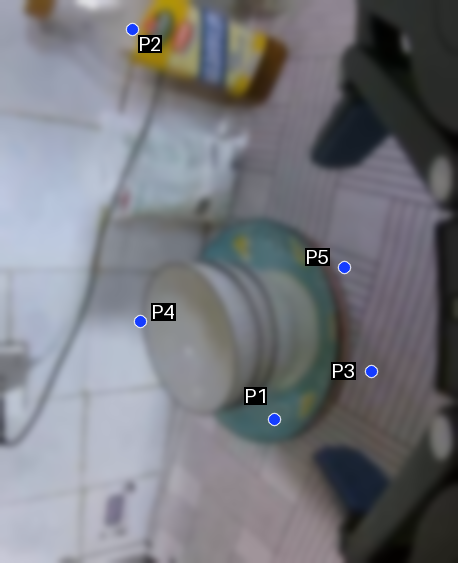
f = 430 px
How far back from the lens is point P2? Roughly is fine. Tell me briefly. Depth: 0.32 metres.
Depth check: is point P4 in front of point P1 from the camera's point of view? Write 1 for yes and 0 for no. 0
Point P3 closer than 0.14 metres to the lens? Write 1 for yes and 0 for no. 0
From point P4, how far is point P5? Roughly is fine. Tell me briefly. Around 0.25 metres, point to point.
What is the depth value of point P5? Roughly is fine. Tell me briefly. 0.37 metres, roughly.
